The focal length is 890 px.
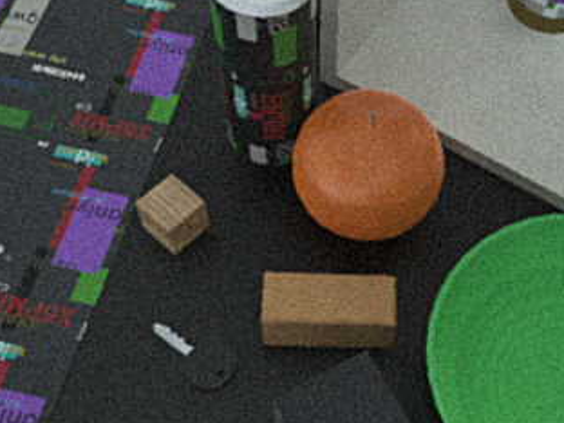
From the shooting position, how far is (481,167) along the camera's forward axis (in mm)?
543

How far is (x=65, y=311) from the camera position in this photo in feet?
4.89

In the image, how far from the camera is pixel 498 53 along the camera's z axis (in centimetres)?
57.3

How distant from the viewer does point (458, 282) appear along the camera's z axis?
17.94 inches

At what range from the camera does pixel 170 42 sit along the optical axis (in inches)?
70.04
